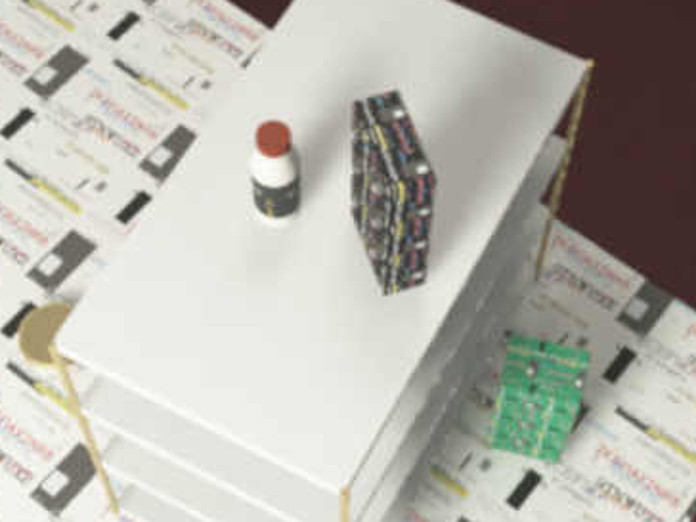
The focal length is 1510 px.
Camera distance of the box at (538, 398)? I need it in meters. 1.56 m
Check whether the distance from the camera to the bottle at (276, 174) exceeds 0.5 m. yes
Compute the depth of point (496, 337) in camera coordinates. I need it in meters. 1.76 m
Range to point (433, 440)? I need it in meters. 1.70 m
